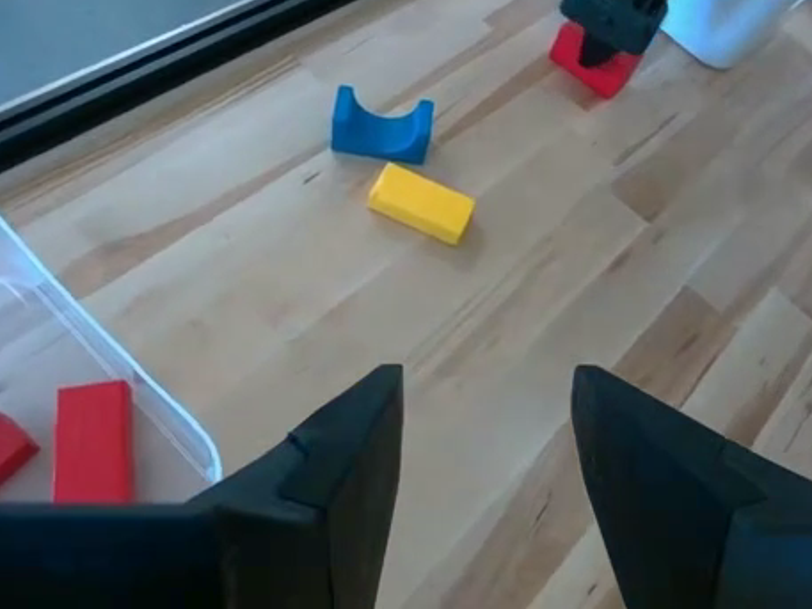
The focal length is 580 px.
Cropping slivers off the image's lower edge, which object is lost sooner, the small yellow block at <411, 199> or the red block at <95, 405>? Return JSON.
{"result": "the red block"}
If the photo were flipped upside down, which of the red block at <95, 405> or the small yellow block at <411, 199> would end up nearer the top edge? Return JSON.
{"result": "the red block"}
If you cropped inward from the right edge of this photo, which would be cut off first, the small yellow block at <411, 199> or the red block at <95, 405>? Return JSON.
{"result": "the small yellow block"}
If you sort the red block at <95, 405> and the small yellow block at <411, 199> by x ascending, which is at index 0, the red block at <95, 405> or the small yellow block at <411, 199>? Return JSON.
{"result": "the red block"}
